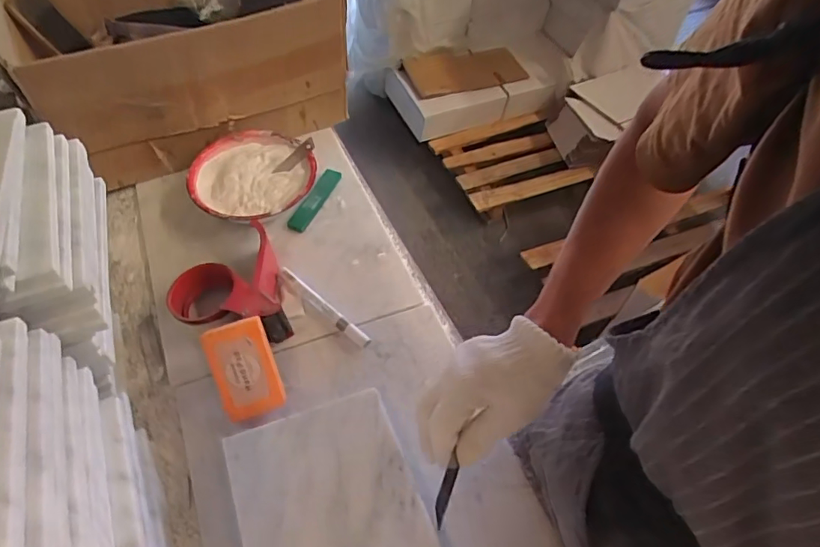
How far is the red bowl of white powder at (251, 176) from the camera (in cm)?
71.5
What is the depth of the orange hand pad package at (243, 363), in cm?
53.0
